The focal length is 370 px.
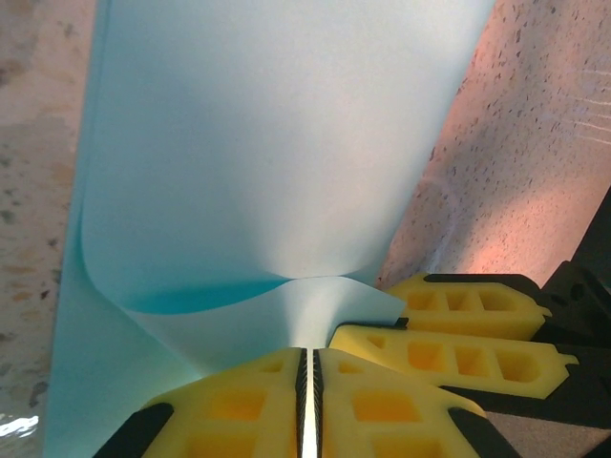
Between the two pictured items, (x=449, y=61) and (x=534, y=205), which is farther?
(x=534, y=205)

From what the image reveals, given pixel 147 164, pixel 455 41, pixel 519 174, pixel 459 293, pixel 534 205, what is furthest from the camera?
pixel 534 205

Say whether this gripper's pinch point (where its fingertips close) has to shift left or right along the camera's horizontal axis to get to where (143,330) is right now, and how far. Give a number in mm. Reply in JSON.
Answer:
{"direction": "left", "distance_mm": 33}

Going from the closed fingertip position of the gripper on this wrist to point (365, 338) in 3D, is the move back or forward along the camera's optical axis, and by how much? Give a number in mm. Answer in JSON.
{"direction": "forward", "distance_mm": 18}

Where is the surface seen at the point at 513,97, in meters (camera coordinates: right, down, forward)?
(0.085, -0.054, 0.152)

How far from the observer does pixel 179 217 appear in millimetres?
69

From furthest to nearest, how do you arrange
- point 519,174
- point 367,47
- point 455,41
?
1. point 519,174
2. point 455,41
3. point 367,47

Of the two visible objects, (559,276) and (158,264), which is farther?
(559,276)

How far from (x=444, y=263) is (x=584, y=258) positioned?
0.496 meters

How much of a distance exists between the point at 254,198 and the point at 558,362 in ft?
0.294

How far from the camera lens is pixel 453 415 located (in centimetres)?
6.0

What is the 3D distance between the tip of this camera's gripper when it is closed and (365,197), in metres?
0.048

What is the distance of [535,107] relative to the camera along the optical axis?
17.3 centimetres

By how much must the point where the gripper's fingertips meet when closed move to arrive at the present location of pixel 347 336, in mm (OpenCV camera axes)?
(11, -1, 21)

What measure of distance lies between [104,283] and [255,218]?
0.032 m

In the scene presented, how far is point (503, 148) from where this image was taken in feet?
0.548

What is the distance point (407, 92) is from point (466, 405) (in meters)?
0.077

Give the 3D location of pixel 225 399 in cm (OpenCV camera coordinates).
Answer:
(-1.5, 3.2, 6.9)

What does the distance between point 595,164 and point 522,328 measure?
0.326 metres

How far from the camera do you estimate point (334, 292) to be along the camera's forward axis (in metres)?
0.114

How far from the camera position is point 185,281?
76 millimetres

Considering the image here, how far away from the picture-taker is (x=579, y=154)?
282mm

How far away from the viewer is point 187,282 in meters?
0.076

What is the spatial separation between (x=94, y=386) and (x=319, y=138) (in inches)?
2.69

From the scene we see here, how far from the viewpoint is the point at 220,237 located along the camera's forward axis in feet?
0.253

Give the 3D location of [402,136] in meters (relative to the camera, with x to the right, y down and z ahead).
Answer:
(0.028, -0.026, 0.107)

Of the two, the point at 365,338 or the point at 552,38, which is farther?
the point at 552,38
